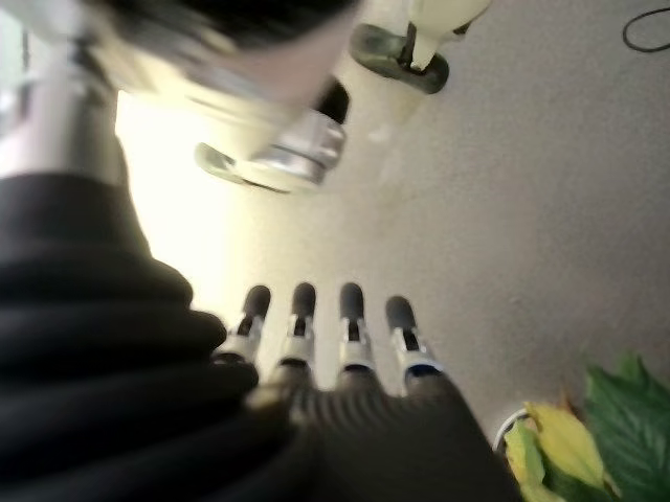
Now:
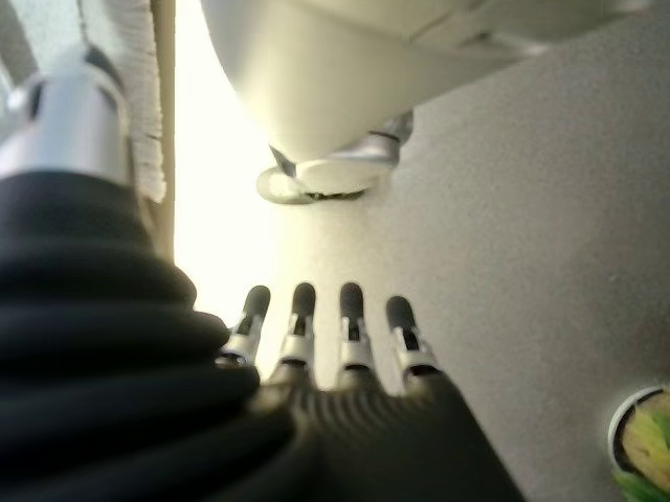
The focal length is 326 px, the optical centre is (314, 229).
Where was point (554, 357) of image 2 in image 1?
[451, 364]
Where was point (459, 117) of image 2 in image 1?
[390, 140]
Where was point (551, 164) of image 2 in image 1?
[467, 191]
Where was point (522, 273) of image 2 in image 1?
[431, 286]
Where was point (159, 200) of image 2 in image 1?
hidden
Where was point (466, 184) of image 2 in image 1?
[390, 201]
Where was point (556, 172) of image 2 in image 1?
[471, 198]
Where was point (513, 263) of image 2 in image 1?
[424, 275]
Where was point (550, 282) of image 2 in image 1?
[454, 297]
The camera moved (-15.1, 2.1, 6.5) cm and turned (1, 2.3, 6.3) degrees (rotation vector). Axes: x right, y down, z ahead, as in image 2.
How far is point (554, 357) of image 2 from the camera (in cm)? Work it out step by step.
Match in image 1: (451, 364)
Lens distortion: too large to triangulate
Depth: about 59.5 cm
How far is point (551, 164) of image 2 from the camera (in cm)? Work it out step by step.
Match in image 1: (467, 191)
Lens distortion: too large to triangulate
Depth: about 59.2 cm
